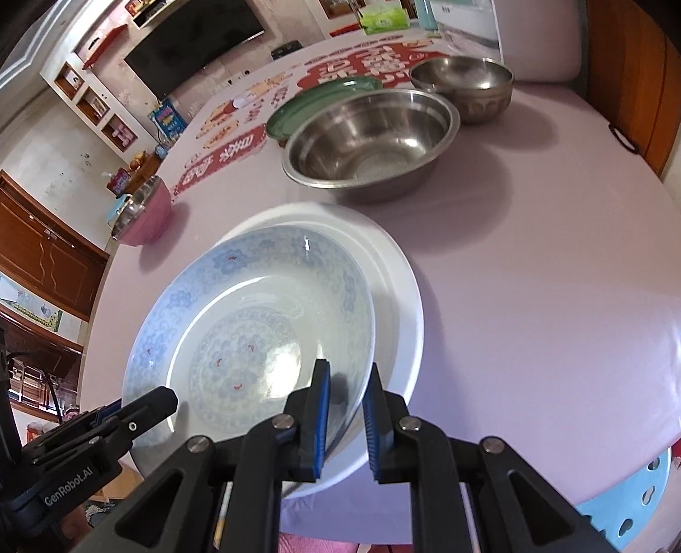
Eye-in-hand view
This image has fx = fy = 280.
What is the depth value of point column 398, row 156 (cm)?
Roughly 24.2 centimetres.
What is the depth value of point column 148, row 165 (cm)?
Roughly 189.6 centimetres.
What is the depth value of point column 365, row 89 (cm)?
Roughly 32.5 centimetres.
What is the depth value of point column 390, row 373 (cm)?
Roughly 13.7 centimetres.
What is the depth value of point column 465, row 209 (cm)?
Roughly 19.0 centimetres.
